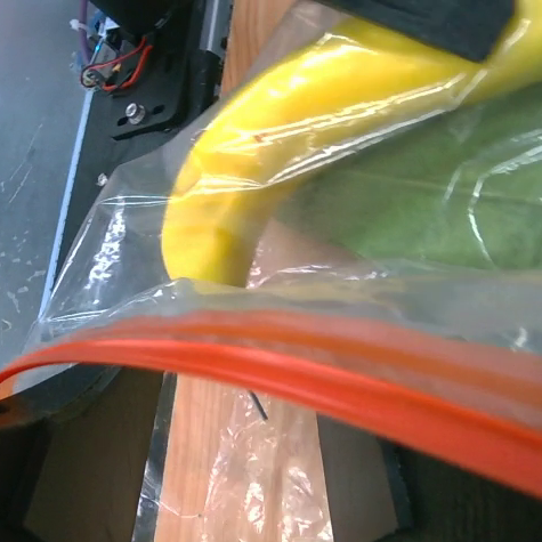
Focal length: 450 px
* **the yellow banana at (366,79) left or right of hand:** right
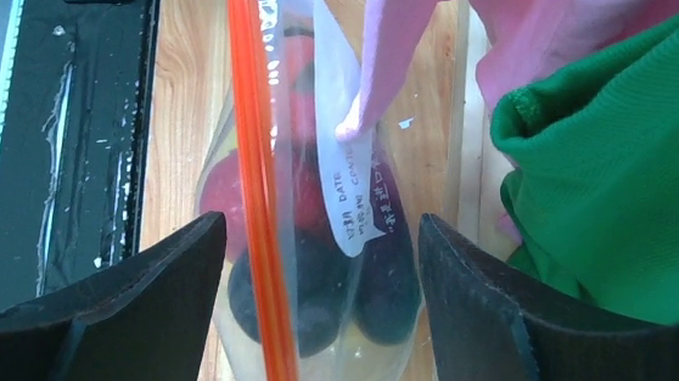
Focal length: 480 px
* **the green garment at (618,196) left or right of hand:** right
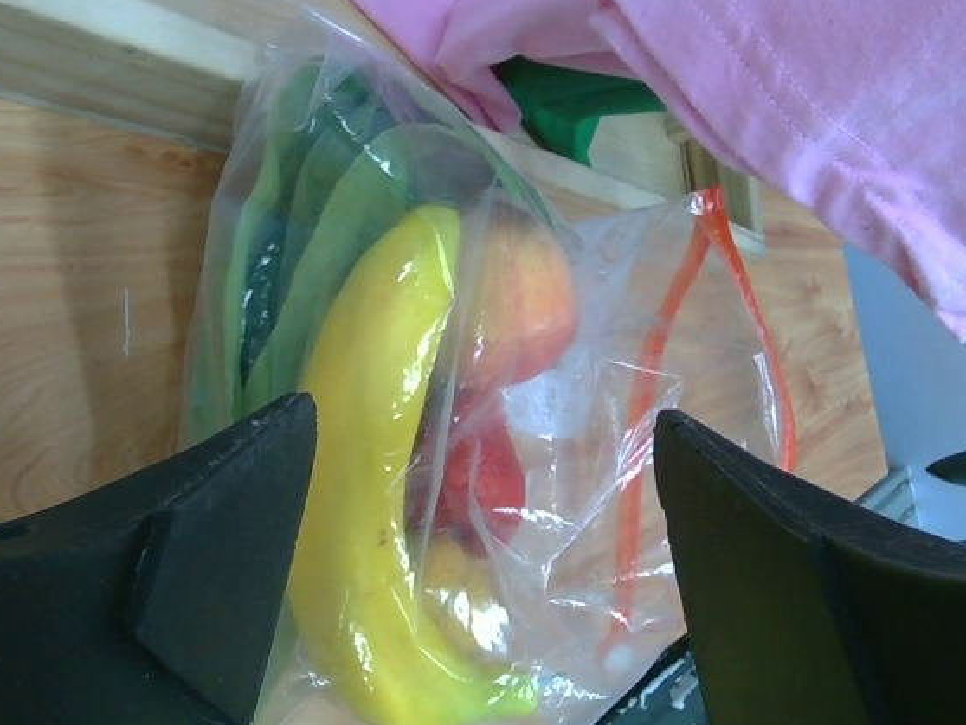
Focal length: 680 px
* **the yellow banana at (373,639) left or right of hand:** left
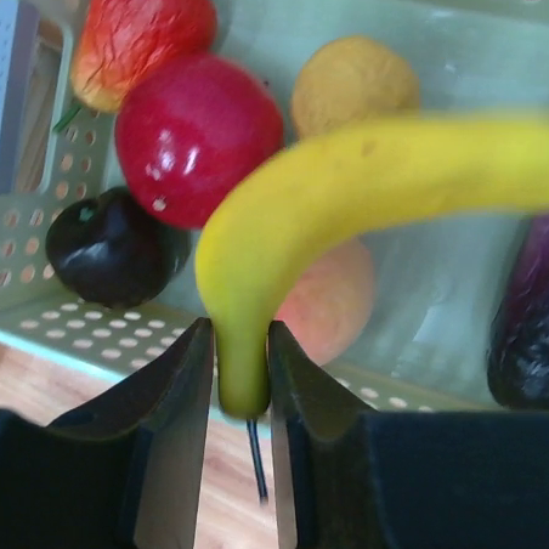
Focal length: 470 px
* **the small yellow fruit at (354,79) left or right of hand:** right
